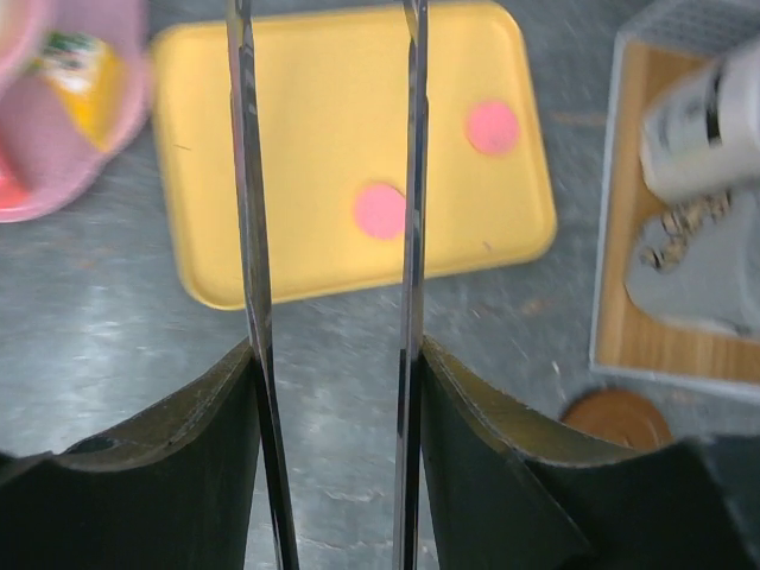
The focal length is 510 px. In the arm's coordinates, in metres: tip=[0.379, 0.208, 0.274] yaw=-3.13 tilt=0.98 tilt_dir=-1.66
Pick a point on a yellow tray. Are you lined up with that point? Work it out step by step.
Yellow tray: pixel (320, 273)
Going straight down, the gripper lands at: (294, 337)
Offset right in the image ≈ 0.020 m
Offset up in the image ≈ 0.051 m
Image right, in the arm's axes = (cos(yaw), sin(yaw)) = (cos(-3.13), sin(-3.13)) = (-1.000, -0.012)
Image up, in the arm's axes = (-sin(yaw), cos(yaw)) = (0.012, -1.000)
Move = offset right × image right + offset up × image up = 0.020 × (-1.000, -0.012) + 0.051 × (0.012, -1.000) = (-0.019, -0.051) m
Goal = tip + move = (0.379, 0.208) + (-0.019, -0.051) = (0.360, 0.157) m
Length of the move = √((-0.019)² + (-0.051)²) = 0.054 m
Lined up (within 0.02 m)? 0.054 ≥ 0.02, so no
